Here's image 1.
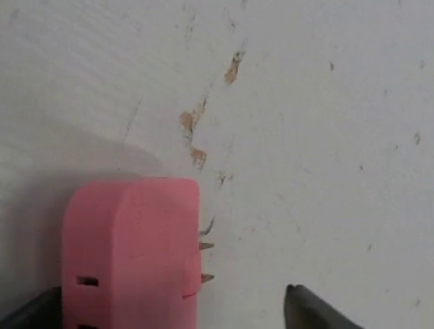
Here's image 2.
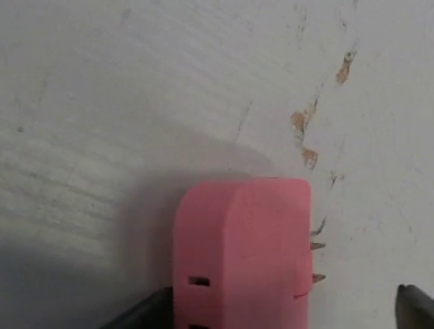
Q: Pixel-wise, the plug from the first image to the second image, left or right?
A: right
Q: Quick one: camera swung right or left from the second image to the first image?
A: right
